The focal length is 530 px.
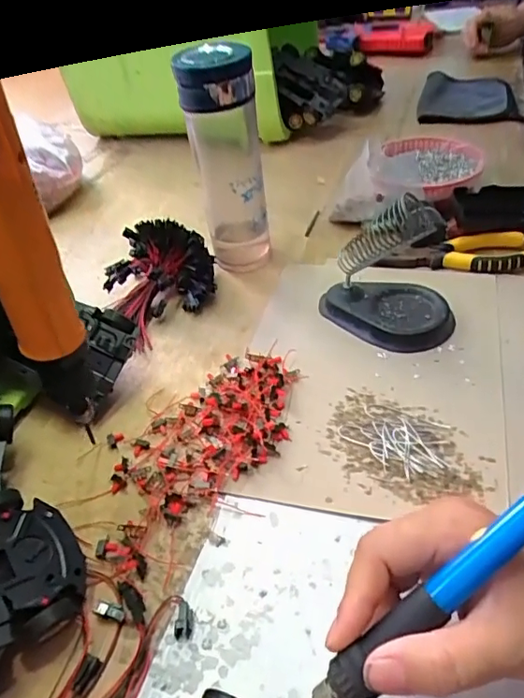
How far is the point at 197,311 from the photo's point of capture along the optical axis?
0.523 meters

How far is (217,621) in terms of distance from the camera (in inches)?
11.93

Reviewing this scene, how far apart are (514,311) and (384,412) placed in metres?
0.175

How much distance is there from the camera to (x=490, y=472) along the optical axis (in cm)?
35.2

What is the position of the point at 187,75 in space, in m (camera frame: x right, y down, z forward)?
(-0.062, -0.227, 0.439)

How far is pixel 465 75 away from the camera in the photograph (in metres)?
0.879

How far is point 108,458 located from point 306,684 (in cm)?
20.8

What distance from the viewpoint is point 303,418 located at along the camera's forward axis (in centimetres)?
40.6

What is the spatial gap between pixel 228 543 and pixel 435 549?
0.515 feet

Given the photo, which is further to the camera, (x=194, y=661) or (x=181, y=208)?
(x=181, y=208)

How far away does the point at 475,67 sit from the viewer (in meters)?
0.858

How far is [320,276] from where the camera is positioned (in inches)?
20.90

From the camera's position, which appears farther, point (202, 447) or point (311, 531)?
point (202, 447)

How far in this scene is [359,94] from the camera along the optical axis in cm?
82.4

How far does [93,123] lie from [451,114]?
59.5 cm

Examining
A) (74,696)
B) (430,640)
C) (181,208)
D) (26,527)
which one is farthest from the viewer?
(181,208)

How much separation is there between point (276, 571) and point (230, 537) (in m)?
0.037

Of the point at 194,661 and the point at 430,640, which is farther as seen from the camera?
the point at 194,661

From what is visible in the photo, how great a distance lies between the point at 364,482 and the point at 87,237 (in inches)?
18.35

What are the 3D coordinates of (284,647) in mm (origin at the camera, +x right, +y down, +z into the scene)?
(13, 163, 290)

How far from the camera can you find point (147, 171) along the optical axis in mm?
761

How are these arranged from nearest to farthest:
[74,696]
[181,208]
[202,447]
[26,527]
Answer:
[74,696] → [26,527] → [202,447] → [181,208]

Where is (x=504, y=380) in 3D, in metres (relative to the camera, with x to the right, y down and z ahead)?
(0.187, 0.024, 0.409)
